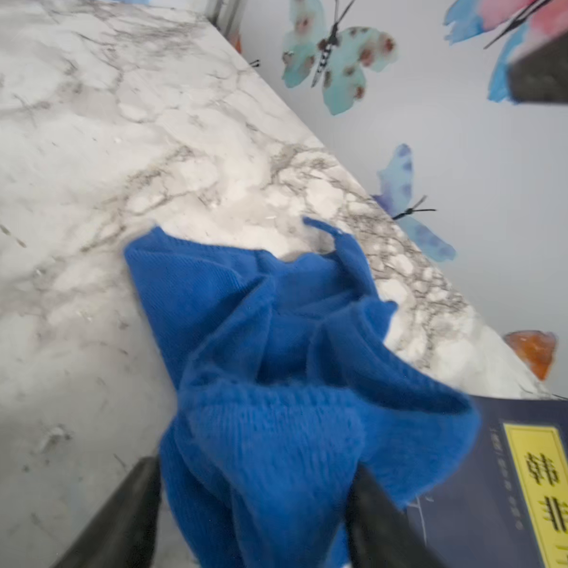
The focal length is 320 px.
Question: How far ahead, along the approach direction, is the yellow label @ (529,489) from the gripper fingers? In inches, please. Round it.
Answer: 2in.

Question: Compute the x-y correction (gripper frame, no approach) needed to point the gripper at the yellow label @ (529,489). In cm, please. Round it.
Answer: Right by 17cm and down by 10cm.

